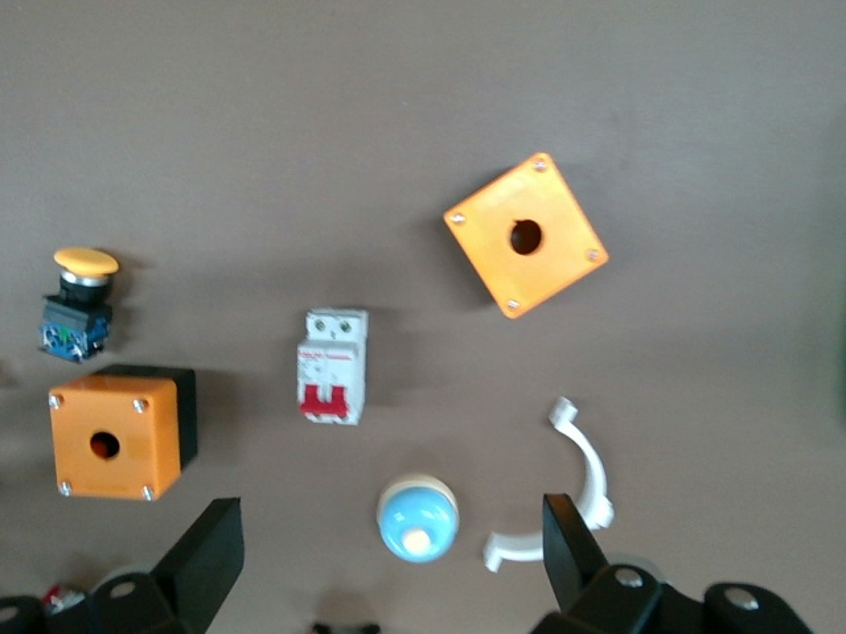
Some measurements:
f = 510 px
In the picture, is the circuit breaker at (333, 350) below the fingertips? nope
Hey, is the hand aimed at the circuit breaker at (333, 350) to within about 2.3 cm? nope
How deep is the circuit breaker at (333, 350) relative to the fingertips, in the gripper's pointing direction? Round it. about 17 cm
